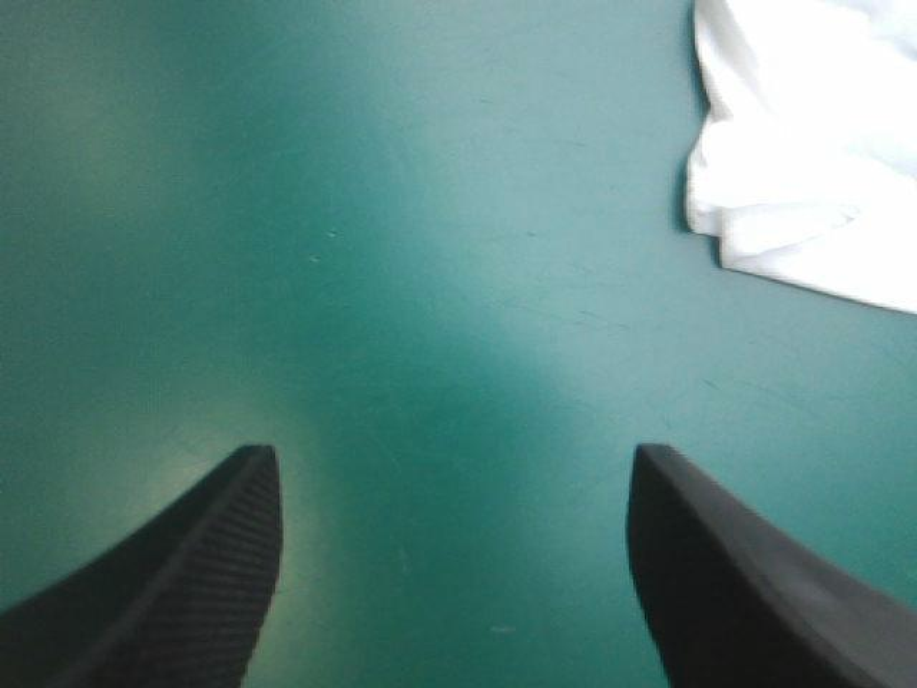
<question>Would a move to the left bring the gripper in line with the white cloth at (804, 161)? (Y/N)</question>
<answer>N</answer>
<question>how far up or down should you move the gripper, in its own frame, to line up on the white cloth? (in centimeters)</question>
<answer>up by 2 cm</answer>
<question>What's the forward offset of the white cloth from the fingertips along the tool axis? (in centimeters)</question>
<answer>20 cm</answer>
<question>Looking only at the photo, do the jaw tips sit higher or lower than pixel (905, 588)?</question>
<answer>higher</answer>
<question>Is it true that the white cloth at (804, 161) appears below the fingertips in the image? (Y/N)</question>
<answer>N</answer>
